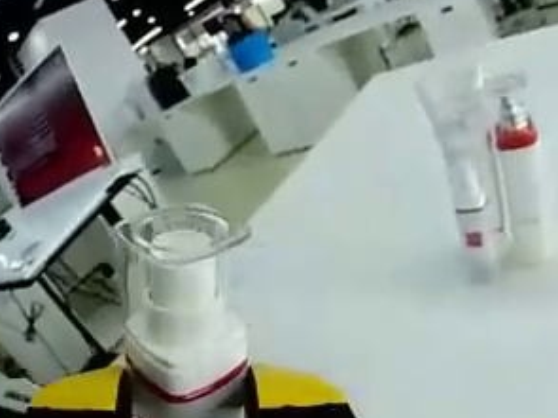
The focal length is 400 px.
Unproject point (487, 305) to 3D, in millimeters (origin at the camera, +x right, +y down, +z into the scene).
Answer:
(189, 84, 315)

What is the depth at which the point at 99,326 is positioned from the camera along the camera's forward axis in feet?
6.599

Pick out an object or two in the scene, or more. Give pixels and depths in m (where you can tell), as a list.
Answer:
- red-topped bottle (515, 184): 0.285 m
- clear-capped tube (462, 174)

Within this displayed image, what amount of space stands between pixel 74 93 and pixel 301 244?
0.422 meters

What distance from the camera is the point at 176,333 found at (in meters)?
0.081

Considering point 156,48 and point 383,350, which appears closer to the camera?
point 383,350

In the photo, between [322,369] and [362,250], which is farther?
[362,250]

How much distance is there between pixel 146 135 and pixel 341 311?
4.330 meters

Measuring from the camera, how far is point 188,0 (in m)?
4.760

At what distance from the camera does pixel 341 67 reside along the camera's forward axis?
2.831 meters

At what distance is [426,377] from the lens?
286 mm

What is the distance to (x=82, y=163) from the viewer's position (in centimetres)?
61.0

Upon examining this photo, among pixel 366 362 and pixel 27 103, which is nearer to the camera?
pixel 366 362

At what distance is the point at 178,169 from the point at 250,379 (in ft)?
15.019

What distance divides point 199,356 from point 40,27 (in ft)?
16.619

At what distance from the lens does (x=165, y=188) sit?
4.231 meters

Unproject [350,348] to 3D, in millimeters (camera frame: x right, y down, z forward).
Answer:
(71, 127, 352)

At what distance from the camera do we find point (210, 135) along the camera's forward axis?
152.16 inches
